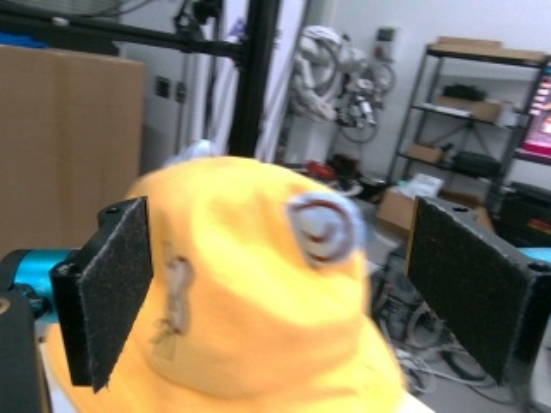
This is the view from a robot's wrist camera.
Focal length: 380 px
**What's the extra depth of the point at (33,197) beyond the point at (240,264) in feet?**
4.3 ft

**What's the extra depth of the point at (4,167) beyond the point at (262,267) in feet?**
3.9 ft

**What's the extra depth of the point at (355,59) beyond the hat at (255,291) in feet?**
9.4 ft

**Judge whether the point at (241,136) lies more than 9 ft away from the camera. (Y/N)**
N

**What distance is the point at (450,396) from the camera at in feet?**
4.6 ft

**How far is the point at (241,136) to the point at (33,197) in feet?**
3.1 ft

